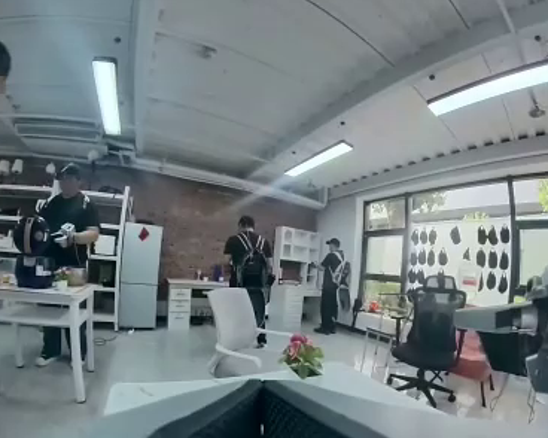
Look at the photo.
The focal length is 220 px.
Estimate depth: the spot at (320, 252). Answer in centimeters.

489

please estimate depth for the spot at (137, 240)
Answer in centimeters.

279

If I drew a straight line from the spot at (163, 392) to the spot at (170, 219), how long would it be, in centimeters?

360

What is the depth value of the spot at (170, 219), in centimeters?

361

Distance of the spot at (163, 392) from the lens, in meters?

0.37

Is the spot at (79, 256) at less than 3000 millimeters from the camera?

yep

